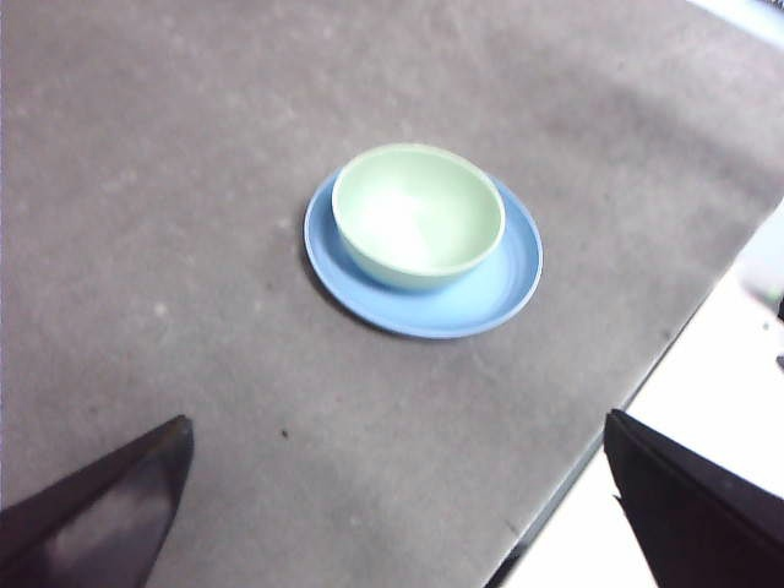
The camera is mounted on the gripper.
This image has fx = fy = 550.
**Question:** Which direction in the image should the blue plate seen at (494, 290) move to be in line with the gripper? Say right or left.
**Answer:** Left.

**Question:** Given a maximum fingertip travel of 300 millimeters, is the green bowl seen at (420, 217) within reach of the gripper?
**Answer:** No.

